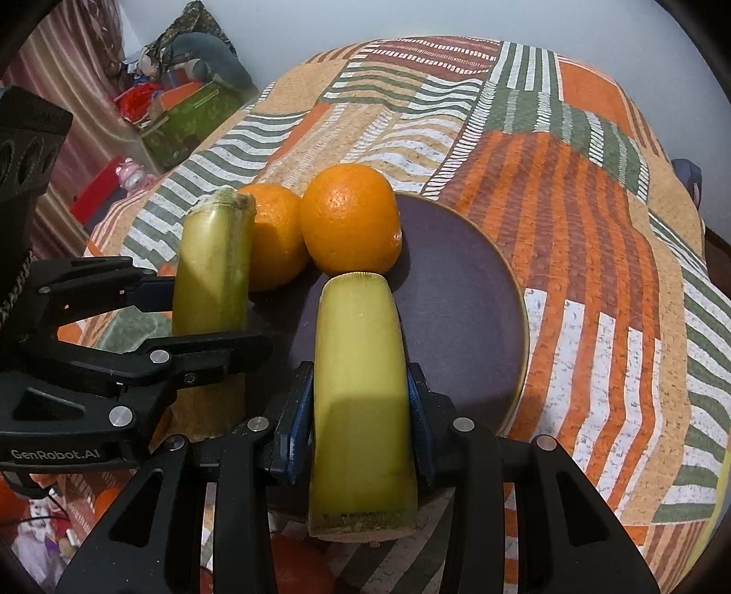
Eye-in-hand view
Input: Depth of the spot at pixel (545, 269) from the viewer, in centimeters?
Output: 13.3 centimeters.
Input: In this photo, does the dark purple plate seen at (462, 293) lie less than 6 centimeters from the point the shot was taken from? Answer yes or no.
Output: No.
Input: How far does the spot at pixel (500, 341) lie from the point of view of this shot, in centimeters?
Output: 11.3 centimeters.
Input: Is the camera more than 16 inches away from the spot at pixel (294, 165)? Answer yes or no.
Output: No.
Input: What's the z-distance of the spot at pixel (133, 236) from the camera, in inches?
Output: 9.7 inches.
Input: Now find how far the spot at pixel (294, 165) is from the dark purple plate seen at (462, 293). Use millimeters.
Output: 201 millimeters.
